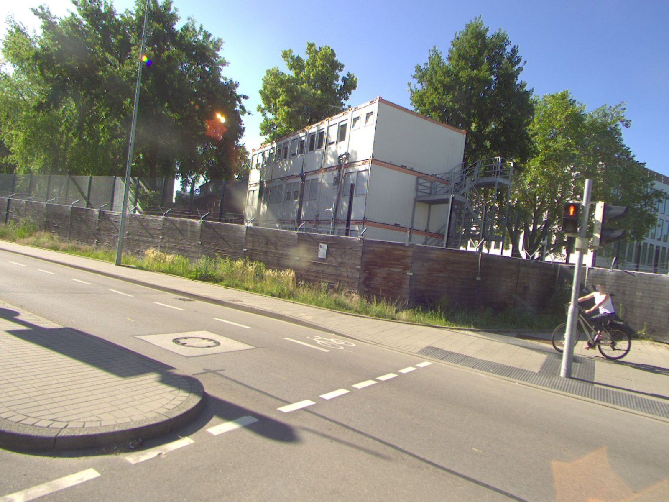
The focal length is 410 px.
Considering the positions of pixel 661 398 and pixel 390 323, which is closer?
pixel 661 398

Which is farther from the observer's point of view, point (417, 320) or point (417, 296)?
point (417, 296)

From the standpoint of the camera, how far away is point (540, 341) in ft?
34.6

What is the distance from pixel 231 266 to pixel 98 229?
31.7 feet

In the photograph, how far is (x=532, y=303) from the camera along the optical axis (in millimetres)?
14374

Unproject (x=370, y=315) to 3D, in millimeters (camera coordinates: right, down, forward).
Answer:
(979, 1675, 11026)

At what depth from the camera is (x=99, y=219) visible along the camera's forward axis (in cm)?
2044

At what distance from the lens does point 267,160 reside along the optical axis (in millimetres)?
31154

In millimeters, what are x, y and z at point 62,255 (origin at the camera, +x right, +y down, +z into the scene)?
(-11472, 196, 17793)

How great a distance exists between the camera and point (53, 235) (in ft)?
71.5

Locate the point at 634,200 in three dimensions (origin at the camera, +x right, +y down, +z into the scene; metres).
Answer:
(30.26, -4.86, 40.67)

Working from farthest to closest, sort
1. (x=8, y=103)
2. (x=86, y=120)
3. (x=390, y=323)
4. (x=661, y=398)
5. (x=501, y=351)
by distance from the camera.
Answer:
(x=8, y=103) → (x=86, y=120) → (x=390, y=323) → (x=501, y=351) → (x=661, y=398)

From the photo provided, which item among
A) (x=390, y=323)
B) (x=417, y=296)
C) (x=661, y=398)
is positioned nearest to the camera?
(x=661, y=398)

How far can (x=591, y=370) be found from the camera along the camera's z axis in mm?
7931

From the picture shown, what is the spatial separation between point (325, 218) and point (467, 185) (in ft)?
25.0

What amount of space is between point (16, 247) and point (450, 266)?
59.4ft

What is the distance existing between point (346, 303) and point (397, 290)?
1.56 m

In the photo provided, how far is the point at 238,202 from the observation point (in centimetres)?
5303

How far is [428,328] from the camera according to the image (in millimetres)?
10221

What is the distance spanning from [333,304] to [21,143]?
1814 inches

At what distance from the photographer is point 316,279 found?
13306 mm

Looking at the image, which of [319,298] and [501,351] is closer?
[501,351]

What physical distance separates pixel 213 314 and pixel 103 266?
8.54 m
